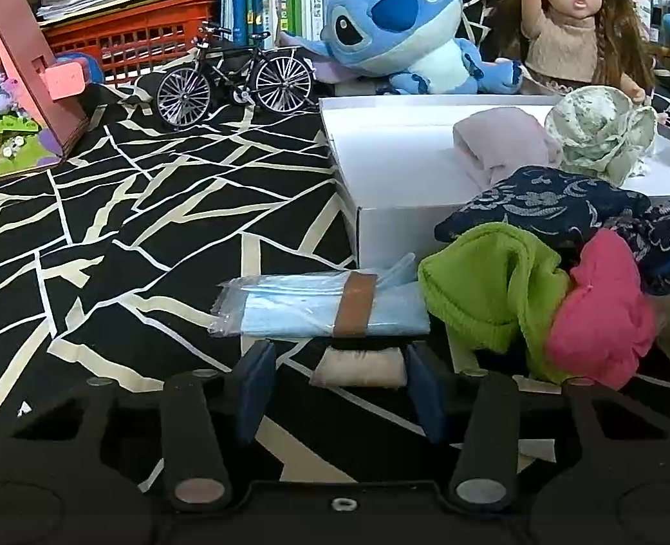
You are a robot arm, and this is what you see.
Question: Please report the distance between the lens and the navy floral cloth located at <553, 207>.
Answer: 148 millimeters

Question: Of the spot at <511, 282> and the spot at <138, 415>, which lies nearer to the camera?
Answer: the spot at <138, 415>

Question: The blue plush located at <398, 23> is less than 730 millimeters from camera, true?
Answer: yep

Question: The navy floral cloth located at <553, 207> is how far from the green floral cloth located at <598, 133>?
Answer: 177 millimeters

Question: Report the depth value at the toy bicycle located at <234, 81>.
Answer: 472 millimeters

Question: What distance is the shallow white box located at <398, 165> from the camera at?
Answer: 322 millimeters

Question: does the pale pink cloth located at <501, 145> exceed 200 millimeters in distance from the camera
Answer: yep

